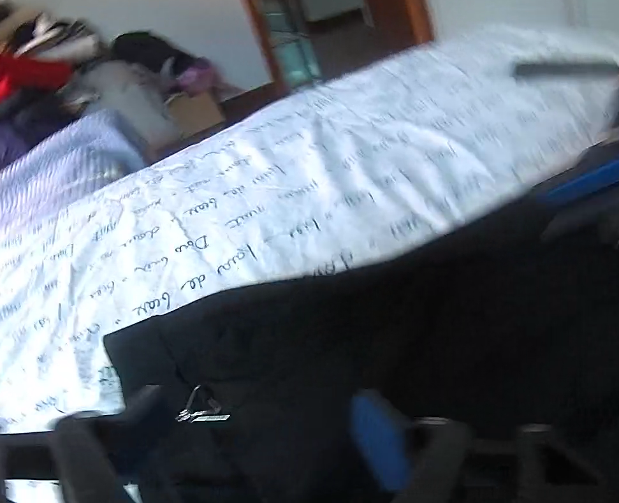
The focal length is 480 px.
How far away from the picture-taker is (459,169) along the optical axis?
400mm

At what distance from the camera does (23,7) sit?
6.034ft

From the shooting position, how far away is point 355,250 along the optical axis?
0.348 m

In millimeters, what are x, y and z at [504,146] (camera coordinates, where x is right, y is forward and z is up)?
(182, 411, 99)

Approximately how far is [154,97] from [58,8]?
0.802 metres

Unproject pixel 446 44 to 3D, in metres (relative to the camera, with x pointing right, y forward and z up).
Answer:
(0.233, 0.720, 0.346)

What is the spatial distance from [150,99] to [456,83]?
1650 millimetres

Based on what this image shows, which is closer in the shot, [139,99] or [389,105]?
[389,105]

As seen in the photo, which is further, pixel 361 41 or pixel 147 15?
pixel 361 41

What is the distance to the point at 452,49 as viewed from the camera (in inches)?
27.07

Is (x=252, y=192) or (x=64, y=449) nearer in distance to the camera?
(x=64, y=449)

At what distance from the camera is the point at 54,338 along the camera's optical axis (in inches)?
14.31

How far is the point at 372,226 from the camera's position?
14.40 inches

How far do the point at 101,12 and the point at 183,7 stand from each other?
43.2 cm

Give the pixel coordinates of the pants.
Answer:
[431,340]

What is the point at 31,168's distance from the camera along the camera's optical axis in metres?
0.937

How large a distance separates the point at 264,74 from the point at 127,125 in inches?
65.29

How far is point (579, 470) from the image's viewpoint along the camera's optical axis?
0.250 feet

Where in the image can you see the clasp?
[201, 410]
